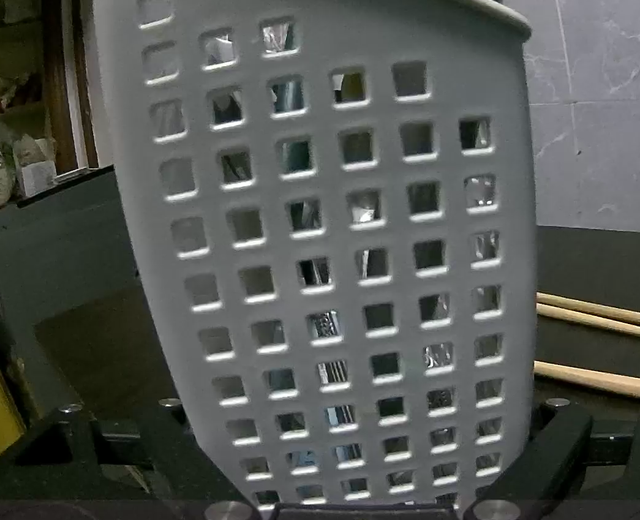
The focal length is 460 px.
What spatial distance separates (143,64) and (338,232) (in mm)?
46

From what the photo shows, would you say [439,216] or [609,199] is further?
[609,199]

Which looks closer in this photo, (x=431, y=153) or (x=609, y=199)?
(x=431, y=153)

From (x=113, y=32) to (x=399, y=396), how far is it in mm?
86

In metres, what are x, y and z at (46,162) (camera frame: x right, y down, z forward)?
(-1.114, -0.395, 1.580)

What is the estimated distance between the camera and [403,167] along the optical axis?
0.075m

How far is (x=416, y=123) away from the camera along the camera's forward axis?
0.071 m

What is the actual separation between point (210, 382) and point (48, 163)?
1.896 m

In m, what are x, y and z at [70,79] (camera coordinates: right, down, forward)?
(-1.032, -0.735, 1.559)

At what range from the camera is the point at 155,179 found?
0.248 feet

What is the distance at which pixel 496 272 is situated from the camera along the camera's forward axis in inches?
3.14

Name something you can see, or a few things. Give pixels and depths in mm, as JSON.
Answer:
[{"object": "marbled grey wall", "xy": [633, 1], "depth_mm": 333}, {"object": "grey perforated utensil caddy", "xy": [321, 228], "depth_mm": 79}]

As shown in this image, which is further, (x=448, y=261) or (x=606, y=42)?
(x=606, y=42)

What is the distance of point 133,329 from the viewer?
365 millimetres

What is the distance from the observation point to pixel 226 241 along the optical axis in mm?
78

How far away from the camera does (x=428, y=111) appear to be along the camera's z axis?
6.9 centimetres

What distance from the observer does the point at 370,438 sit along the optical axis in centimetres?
8.7

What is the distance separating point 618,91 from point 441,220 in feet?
1.494
